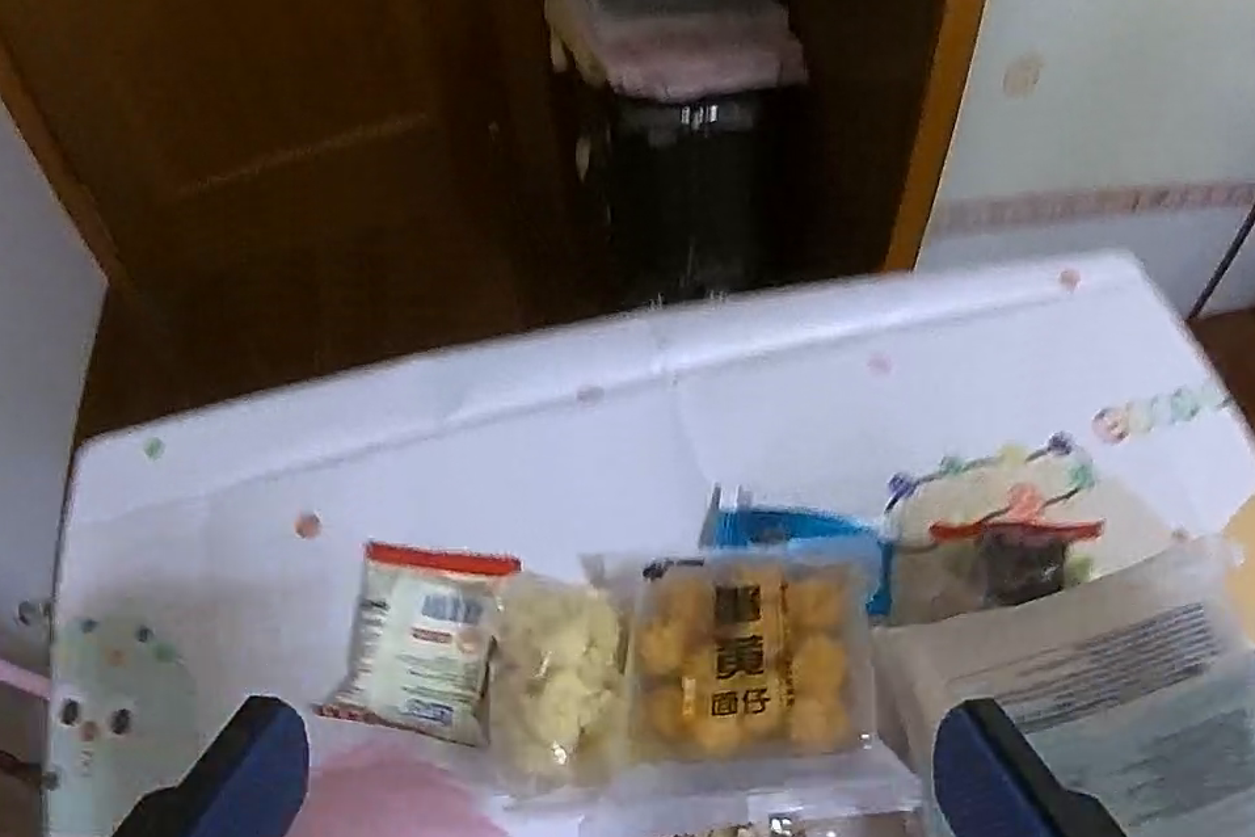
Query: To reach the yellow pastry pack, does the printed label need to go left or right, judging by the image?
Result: left
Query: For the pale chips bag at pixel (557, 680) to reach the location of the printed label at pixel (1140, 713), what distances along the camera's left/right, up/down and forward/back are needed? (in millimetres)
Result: 202 mm to the right, then 11 mm down, then 47 mm back
